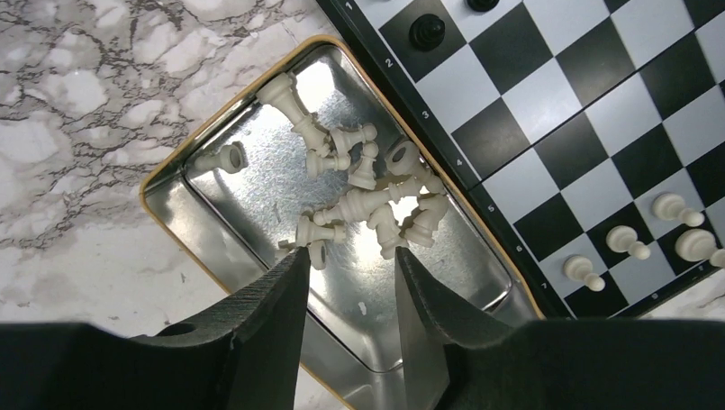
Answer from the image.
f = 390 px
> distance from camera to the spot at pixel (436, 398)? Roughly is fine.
6 cm
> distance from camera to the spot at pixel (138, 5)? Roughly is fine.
19 cm
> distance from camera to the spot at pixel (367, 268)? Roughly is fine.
24 cm
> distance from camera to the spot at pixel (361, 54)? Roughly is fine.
19 cm
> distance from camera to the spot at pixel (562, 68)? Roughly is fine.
19 cm
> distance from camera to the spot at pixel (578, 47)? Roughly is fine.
19 cm
